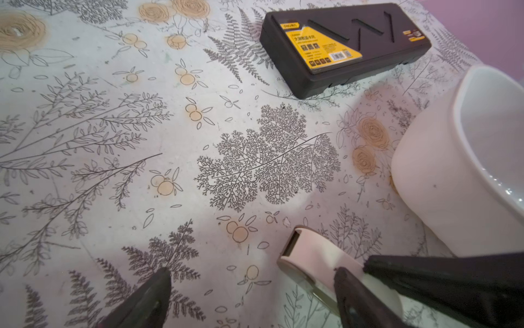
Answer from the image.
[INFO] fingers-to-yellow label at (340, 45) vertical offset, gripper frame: up 11 centimetres
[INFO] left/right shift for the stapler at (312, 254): right 3 centimetres
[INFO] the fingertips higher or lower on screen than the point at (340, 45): lower
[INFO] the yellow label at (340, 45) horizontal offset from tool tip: right 10 centimetres
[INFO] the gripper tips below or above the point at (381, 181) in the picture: below
